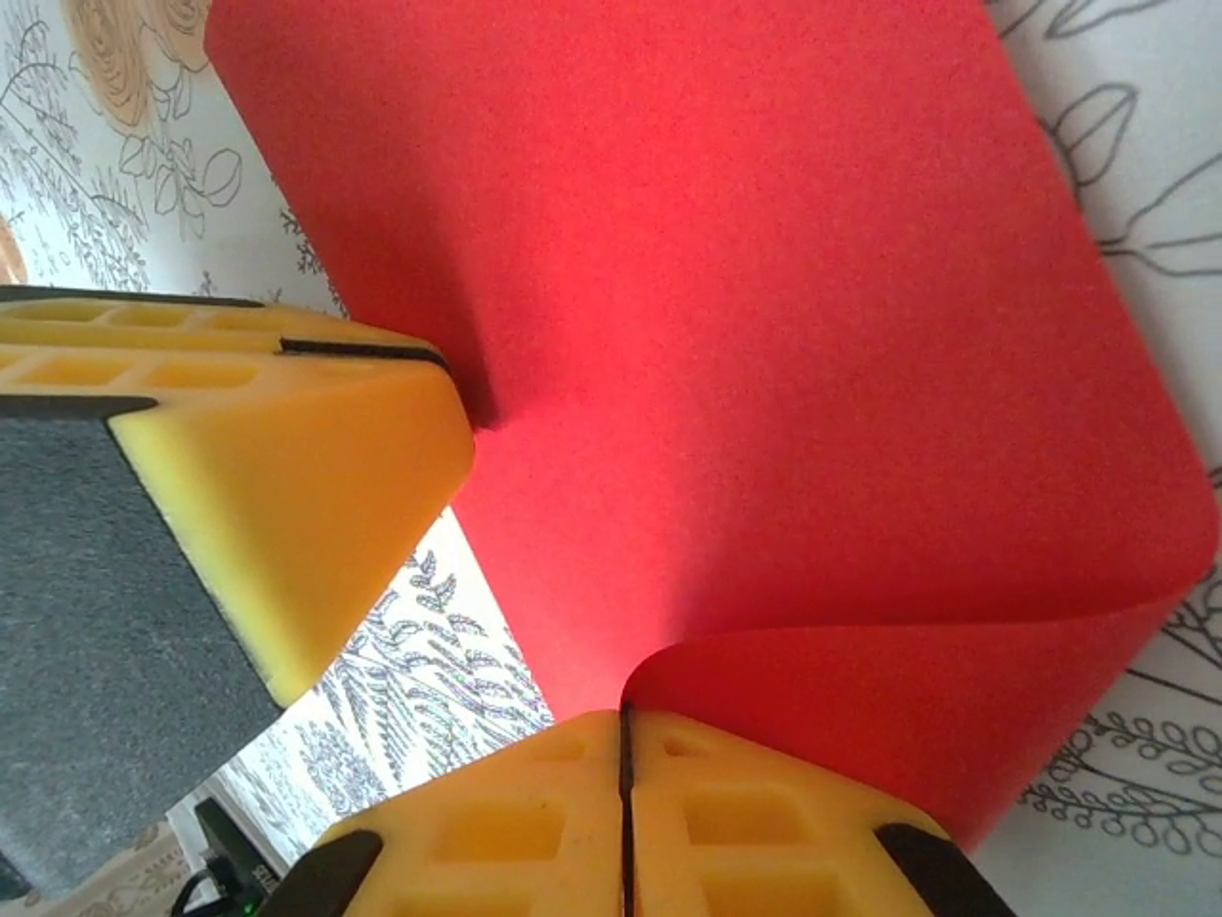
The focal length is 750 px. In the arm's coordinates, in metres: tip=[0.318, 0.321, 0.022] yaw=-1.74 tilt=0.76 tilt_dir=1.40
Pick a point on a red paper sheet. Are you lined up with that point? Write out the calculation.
Red paper sheet: at (749, 266)
Where the gripper would land if lowered vertically: (673, 702)
Gap right in the picture ~ 0.009 m
Gap up in the picture ~ 0.059 m
Picture right, in the arm's axes = (cos(yaw), sin(yaw)) = (cos(-1.74), sin(-1.74)) = (-0.168, -0.986)
Picture up, in the arm's axes = (-sin(yaw), cos(yaw)) = (0.986, -0.168)
Move = gap right * picture right + gap up * picture up = 0.009 * (-0.168, -0.986) + 0.059 * (0.986, -0.168) = (0.057, -0.019) m
Goal = tip + move = (0.318, 0.321) + (0.057, -0.019) = (0.375, 0.302) m
Length of the move = sqrt(0.057**2 + (-0.019)**2) = 0.060 m
Lined up (within 0.02 m)? 0.060 >= 0.02, so no
